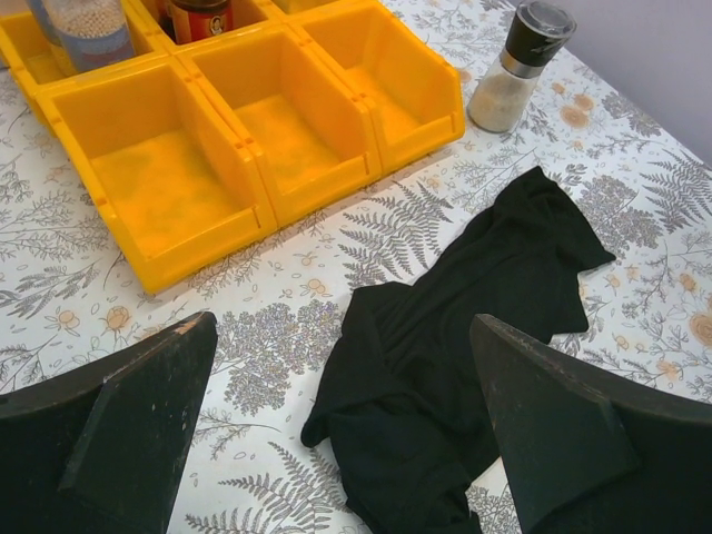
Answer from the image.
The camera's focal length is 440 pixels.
i need the depth for pixel x=653, y=423
Give it in cm. Number only. Answer: 6.1
Can you tell how far pixel x=571, y=225 is from the camera in cm? Number only. Answer: 45.9
Let me know the depth of pixel x=300, y=343. Give it in cm. Number only. Answer: 36.7
Depth-wise, how much farther is pixel x=708, y=269 than pixel x=284, y=423 in cm? Number only. Answer: 14.9
Give me the depth of pixel x=600, y=179. Give it in cm. Number only. Answer: 52.4
